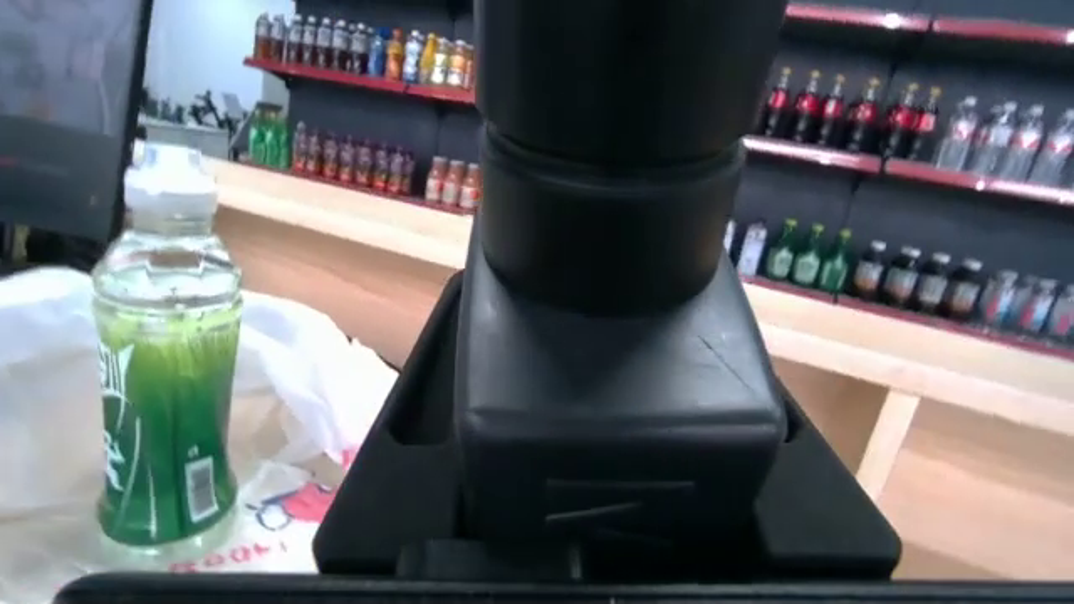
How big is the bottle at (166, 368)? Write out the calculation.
Real span ≈ 21.9 cm
Opposite edges: (166, 145), (166, 557)
Span in the image = 557 − 145 = 412 px
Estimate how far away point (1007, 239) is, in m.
1.598
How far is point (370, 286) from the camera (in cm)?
58.2
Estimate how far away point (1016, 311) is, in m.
1.464
